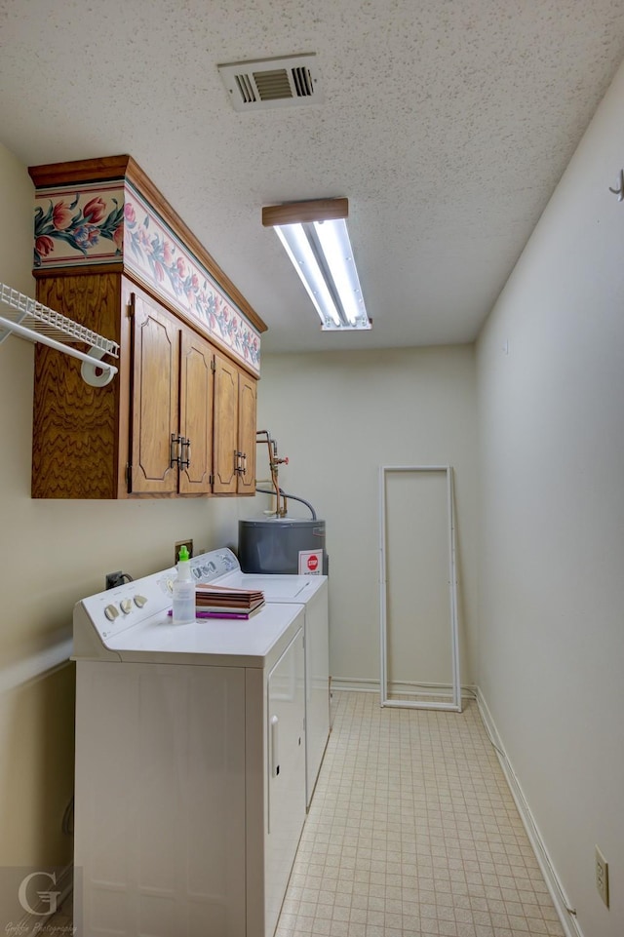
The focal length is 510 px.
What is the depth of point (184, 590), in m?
1.940
